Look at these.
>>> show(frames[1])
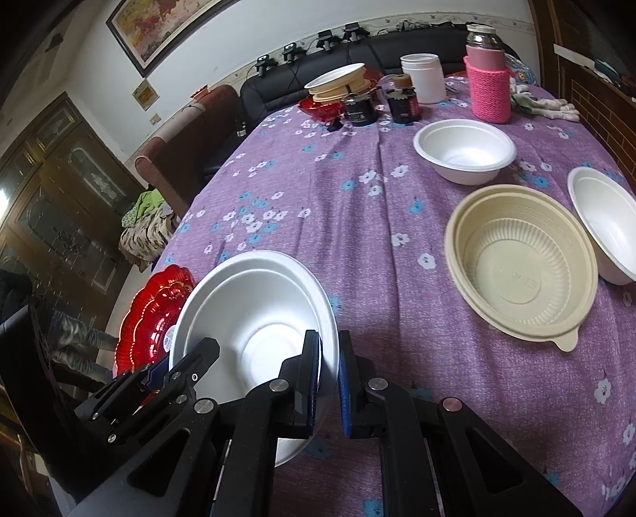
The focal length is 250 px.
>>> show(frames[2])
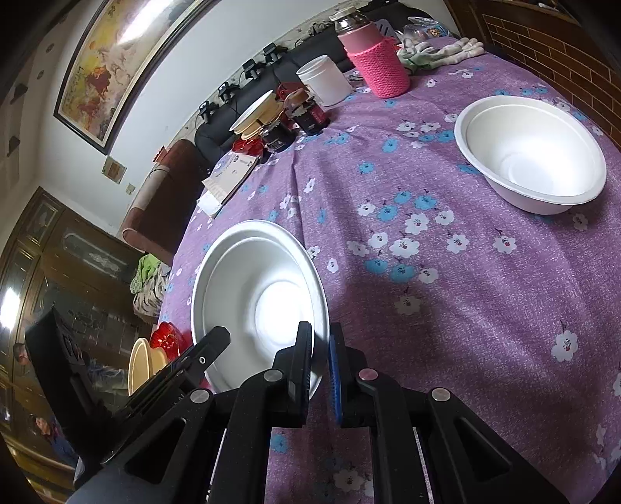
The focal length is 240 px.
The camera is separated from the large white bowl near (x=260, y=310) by 19.2 centimeters.
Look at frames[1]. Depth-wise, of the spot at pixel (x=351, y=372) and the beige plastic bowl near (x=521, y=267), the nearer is the spot at pixel (x=351, y=372).
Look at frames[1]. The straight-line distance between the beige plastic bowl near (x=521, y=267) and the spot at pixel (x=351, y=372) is 20.3 centimeters.
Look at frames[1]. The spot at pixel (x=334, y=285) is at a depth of 24.4 centimeters.
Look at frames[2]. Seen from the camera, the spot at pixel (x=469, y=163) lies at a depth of 19.7 centimeters.
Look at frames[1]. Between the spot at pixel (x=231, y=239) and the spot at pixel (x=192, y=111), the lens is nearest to the spot at pixel (x=231, y=239).
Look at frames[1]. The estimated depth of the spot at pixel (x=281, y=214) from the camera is 34.2 centimeters.
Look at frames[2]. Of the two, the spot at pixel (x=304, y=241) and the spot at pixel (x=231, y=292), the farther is the spot at pixel (x=304, y=241).
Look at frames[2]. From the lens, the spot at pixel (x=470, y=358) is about 13.6 centimeters away.
